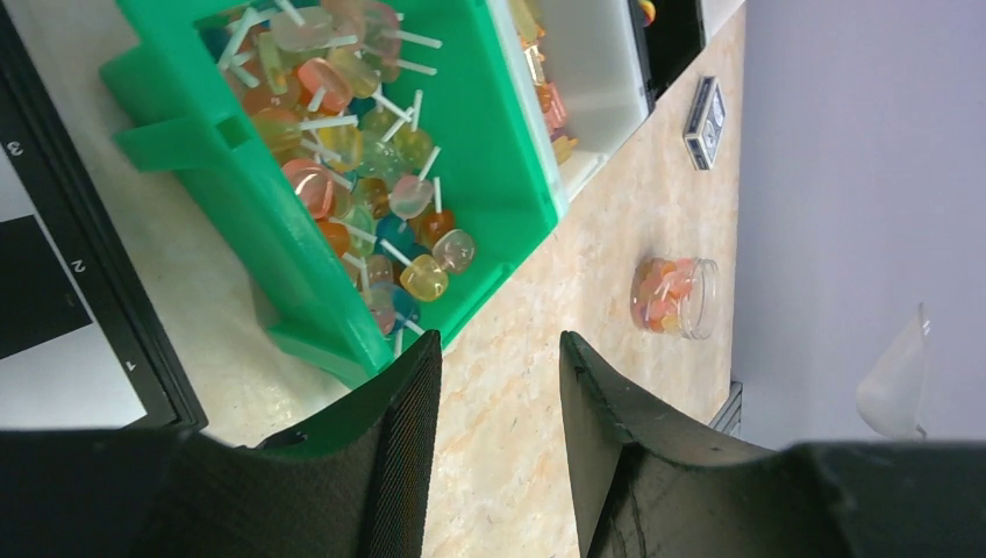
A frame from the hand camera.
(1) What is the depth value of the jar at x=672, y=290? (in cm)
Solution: 49.9 centimeters
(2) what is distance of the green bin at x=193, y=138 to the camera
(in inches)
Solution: 5.1 inches
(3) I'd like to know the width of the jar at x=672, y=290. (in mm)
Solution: 90 millimeters
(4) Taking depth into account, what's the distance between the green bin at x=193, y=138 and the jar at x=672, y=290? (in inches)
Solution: 17.6 inches
